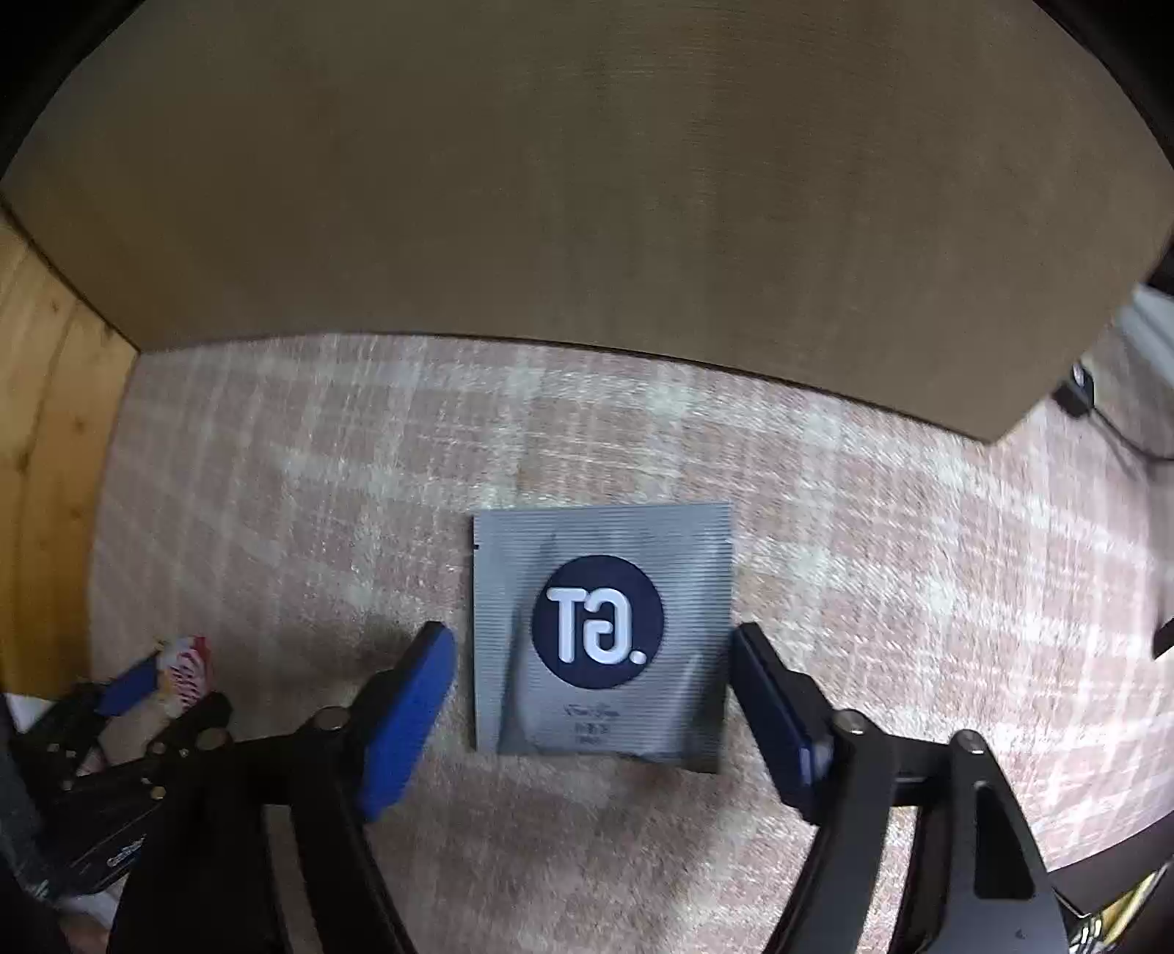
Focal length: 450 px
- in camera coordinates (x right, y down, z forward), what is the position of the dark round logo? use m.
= (0.003, 0.037, 0.128)
